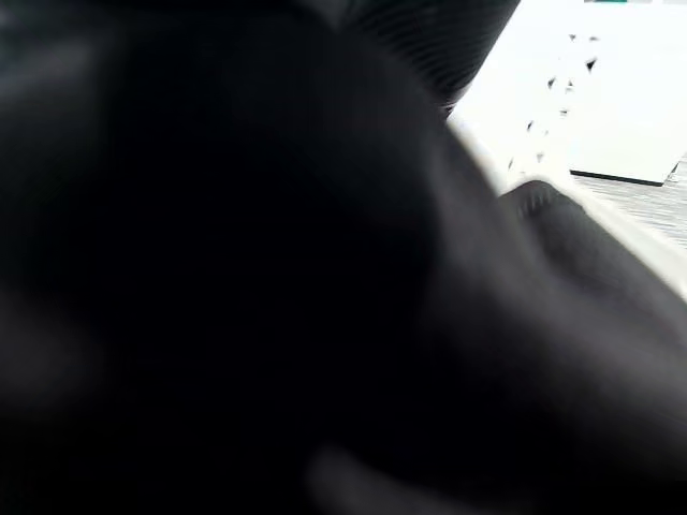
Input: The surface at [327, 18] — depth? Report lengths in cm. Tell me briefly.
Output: I'd say 7.0 cm.
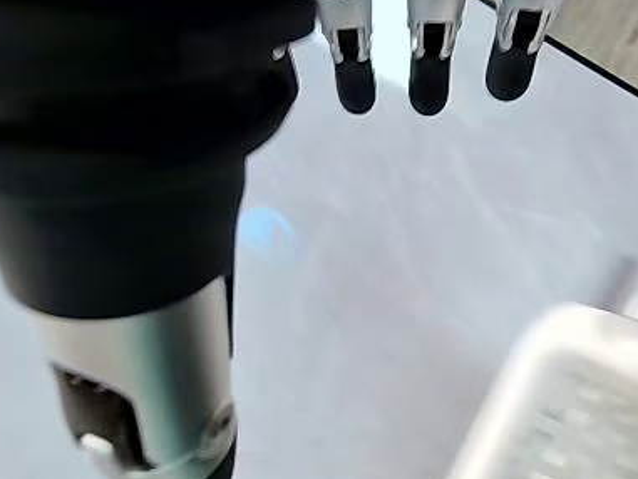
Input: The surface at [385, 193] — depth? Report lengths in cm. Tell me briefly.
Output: I'd say 44.2 cm.
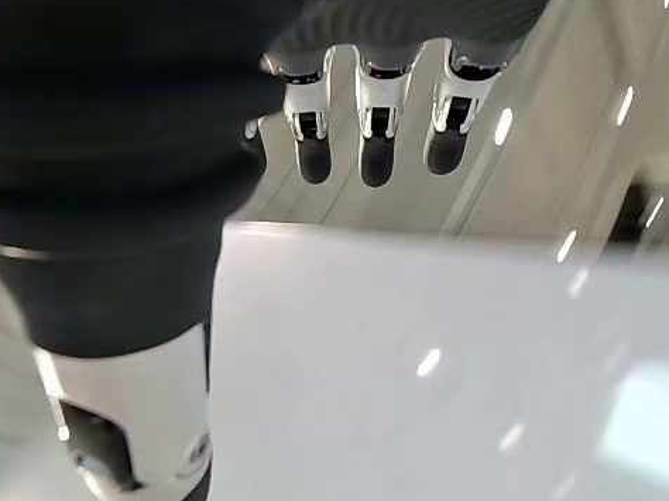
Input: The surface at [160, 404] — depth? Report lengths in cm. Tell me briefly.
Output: I'd say 7.1 cm.
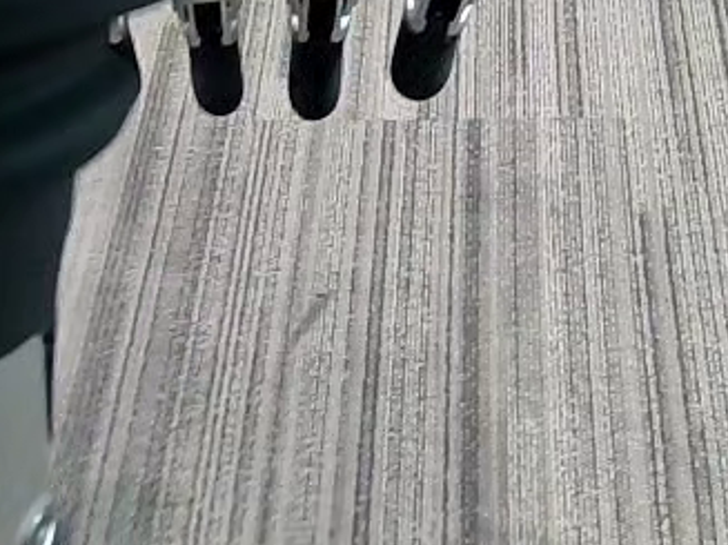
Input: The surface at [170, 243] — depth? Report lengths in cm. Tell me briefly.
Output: I'd say 58.4 cm.
